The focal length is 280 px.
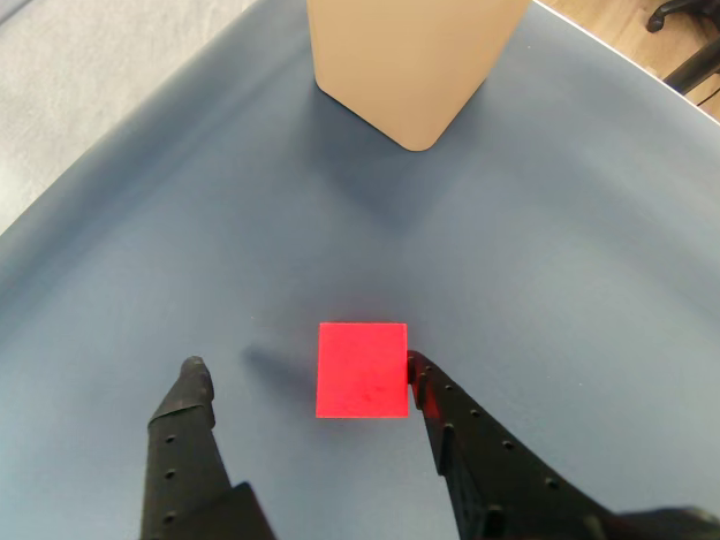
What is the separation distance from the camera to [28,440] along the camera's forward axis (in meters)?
0.124

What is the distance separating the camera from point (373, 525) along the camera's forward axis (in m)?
0.132

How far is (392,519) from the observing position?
0.133 m

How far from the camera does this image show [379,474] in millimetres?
134

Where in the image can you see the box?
(414, 58)

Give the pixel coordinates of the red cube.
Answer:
(362,370)

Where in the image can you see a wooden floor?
(638,42)
